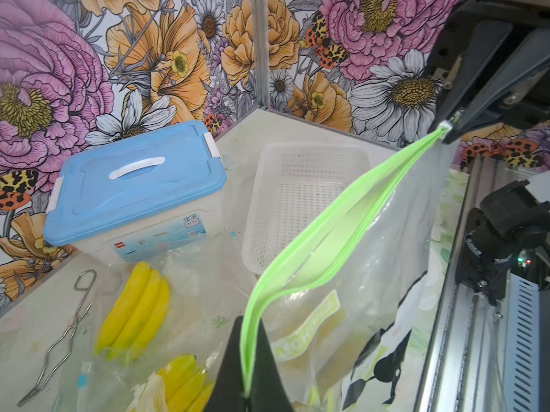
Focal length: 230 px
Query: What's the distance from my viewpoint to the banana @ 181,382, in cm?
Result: 33.7 cm
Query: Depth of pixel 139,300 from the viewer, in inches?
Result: 15.7 in
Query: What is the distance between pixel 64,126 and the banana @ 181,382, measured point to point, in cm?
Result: 52.9 cm
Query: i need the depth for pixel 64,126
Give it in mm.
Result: 450 mm
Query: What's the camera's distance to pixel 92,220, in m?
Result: 0.366 m
